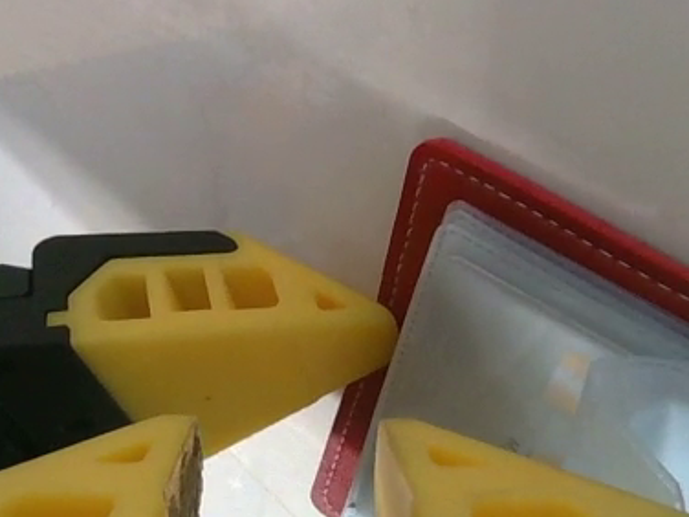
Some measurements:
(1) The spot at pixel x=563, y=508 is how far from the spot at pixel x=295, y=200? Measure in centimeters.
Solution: It comes to 9.9cm.
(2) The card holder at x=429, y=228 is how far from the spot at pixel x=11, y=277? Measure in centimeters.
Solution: It comes to 7.8cm.
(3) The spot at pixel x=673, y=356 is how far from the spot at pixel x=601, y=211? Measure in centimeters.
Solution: It comes to 2.3cm.
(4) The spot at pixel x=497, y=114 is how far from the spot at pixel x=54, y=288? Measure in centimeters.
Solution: It comes to 8.4cm.
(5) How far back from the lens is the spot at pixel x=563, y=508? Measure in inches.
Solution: The spot at pixel x=563, y=508 sits about 2.9in away.
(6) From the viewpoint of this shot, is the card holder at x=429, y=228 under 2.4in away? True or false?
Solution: False
